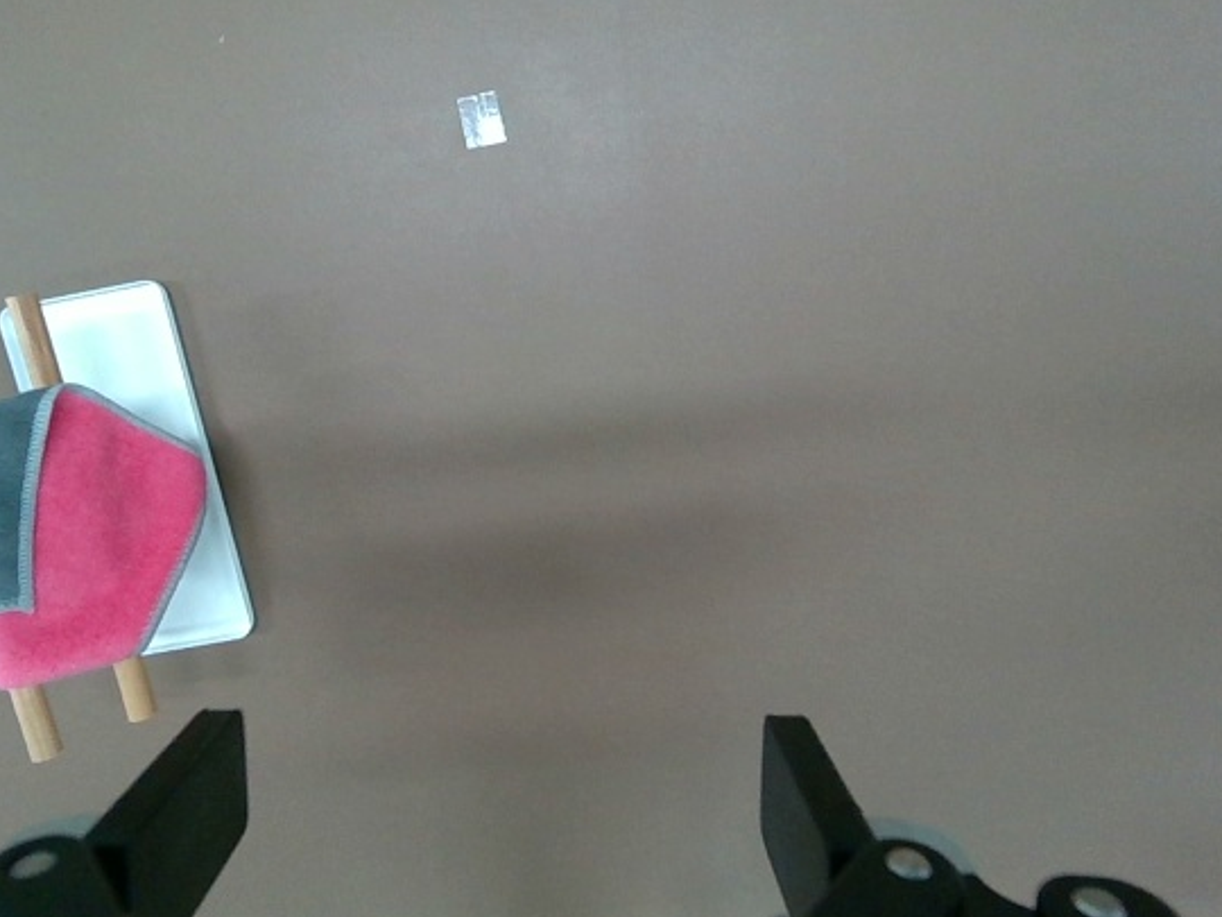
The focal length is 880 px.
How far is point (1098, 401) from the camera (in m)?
0.558
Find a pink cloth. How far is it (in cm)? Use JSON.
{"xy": [121, 490], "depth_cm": 48.1}
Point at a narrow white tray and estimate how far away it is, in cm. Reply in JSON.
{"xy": [116, 333], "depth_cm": 55.2}
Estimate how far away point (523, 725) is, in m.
0.599
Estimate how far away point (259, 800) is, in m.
0.610
